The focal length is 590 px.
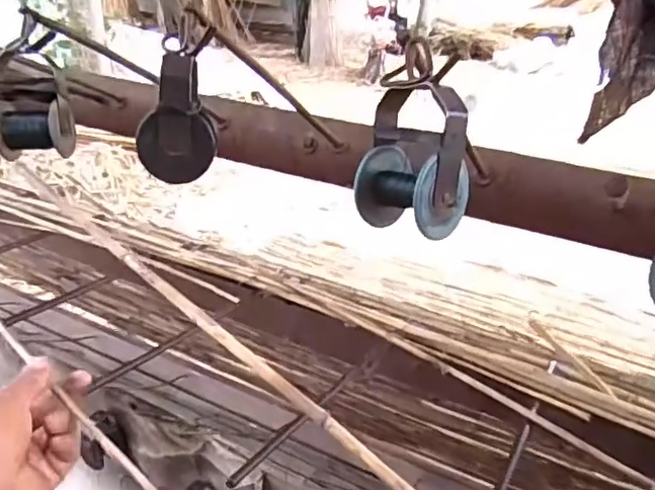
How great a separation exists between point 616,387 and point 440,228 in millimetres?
369

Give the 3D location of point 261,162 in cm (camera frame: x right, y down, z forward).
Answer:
(-7.6, -9.4, 68.5)

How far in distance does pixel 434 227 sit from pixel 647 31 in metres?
2.027

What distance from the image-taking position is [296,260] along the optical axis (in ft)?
8.680

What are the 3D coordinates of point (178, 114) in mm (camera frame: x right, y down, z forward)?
(-90, -79, 363)

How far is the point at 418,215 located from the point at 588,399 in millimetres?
309

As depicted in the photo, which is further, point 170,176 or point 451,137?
point 170,176

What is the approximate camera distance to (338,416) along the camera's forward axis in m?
0.927

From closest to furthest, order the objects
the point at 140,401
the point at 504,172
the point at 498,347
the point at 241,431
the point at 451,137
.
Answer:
the point at 451,137 < the point at 504,172 < the point at 498,347 < the point at 241,431 < the point at 140,401

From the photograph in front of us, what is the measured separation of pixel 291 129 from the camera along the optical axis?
64.6 cm

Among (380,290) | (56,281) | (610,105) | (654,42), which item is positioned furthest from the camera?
(380,290)

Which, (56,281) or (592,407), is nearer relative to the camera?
(592,407)

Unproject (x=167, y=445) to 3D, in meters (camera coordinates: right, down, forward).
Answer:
(-0.206, 0.259, 0.754)

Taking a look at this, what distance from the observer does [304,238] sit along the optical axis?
277.6 cm

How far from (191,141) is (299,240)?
2457 mm

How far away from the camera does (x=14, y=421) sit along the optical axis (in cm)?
36.5

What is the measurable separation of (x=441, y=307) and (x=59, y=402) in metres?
1.973

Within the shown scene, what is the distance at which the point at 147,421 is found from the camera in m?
0.763

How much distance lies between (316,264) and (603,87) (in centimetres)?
133.0

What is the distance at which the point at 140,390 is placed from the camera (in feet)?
2.445

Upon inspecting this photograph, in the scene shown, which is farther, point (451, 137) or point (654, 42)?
point (654, 42)

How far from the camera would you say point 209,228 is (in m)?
2.911

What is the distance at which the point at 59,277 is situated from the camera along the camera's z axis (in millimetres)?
1155
